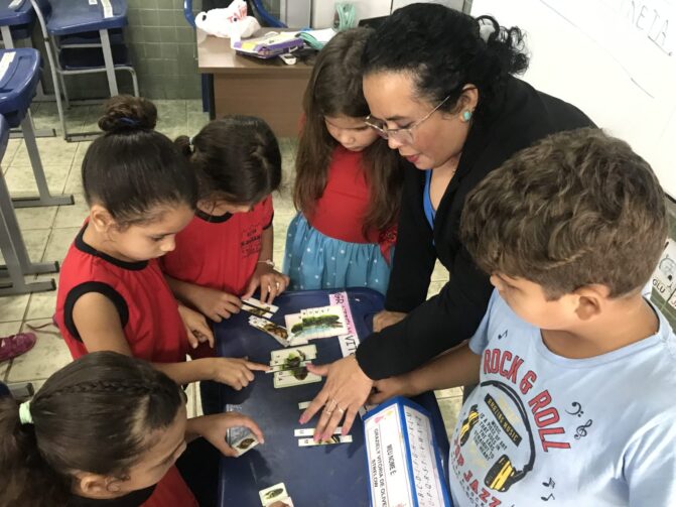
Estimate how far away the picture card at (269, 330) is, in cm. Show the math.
Opposite edges: (248, 317), (289, 343)
True size ≈ 12.8 cm
Size in pixels = √((289 − 248)² + (343 − 317)²) = 49 px
Focal length ≈ 540 px
Distance from the camera = focal length × true size ÷ size in pixels = 540 × 12.8 ÷ 49 = 141.1 cm
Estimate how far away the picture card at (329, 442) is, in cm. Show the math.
Opposite edges: (297, 443), (352, 438)
True size ≈ 11.5 cm
Size in pixels = √((352 − 297)² + (443 − 438)²) = 55 px
Distance from the camera = focal length × true size ÷ size in pixels = 540 × 11.5 ÷ 55 = 112.9 cm
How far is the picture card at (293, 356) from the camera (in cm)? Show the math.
Opposite edges: (270, 357), (317, 351)
True size ≈ 11.6 cm
Size in pixels = √((317 − 270)² + (357 − 351)²) = 47 px
Distance from the camera = focal length × true size ÷ size in pixels = 540 × 11.6 ÷ 47 = 133.3 cm
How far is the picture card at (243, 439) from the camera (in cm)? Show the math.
Opposite edges: (230, 446), (252, 432)
True size ≈ 5.4 cm
Size in pixels = √((252 − 230)² + (446 − 432)²) = 26 px
Distance from the camera = focal length × true size ÷ size in pixels = 540 × 5.4 ÷ 26 = 112.2 cm
